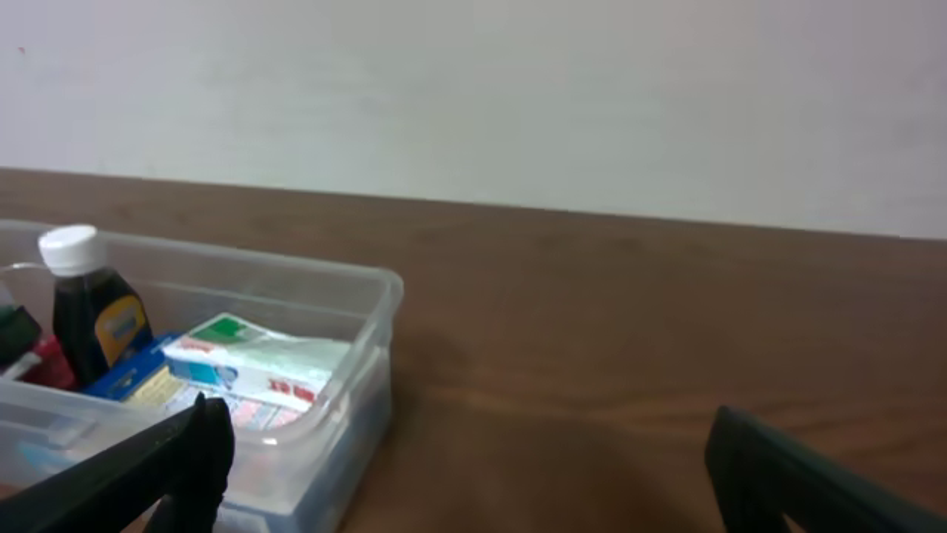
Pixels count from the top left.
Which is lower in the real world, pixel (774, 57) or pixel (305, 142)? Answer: pixel (305, 142)
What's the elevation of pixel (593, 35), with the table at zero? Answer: 20.3 cm
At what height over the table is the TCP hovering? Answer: 17.1 cm
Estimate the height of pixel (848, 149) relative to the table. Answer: 9.8 cm
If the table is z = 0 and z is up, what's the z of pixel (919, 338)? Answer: 0.0 cm
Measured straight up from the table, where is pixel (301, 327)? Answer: 5.1 cm
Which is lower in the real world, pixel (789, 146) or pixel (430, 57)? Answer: pixel (789, 146)
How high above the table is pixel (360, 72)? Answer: 15.6 cm
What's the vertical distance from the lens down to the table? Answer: 24.9 cm
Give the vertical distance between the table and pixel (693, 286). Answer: 0.0 cm
